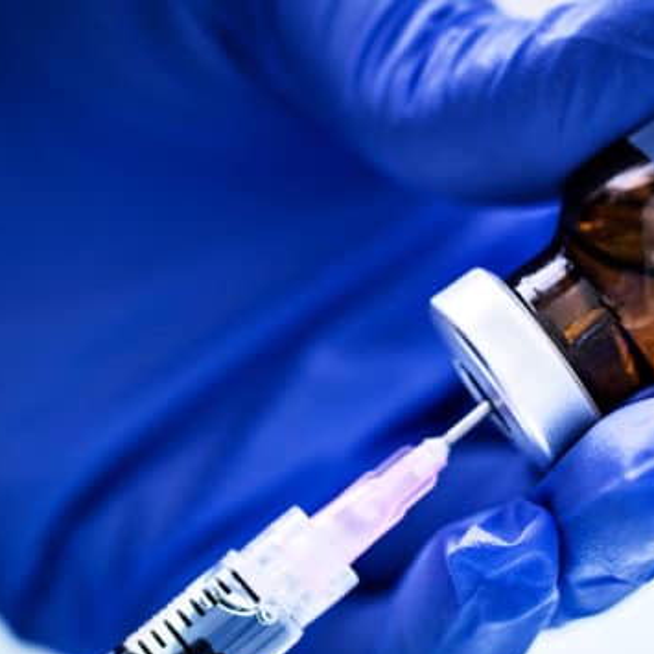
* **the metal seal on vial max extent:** 2.0 cm
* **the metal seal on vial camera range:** 15.3 cm
